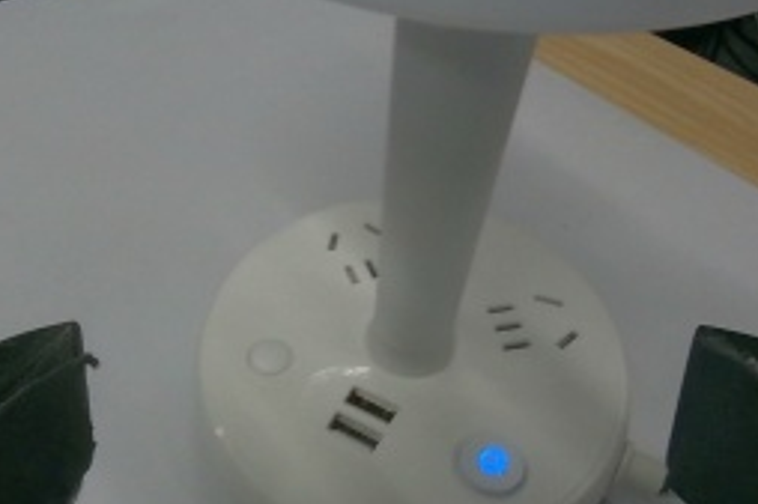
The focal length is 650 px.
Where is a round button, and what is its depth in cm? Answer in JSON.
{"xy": [490, 460], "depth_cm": 15.5}
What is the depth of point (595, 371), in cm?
17.0
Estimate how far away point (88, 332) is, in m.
0.217
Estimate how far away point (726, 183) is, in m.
0.254
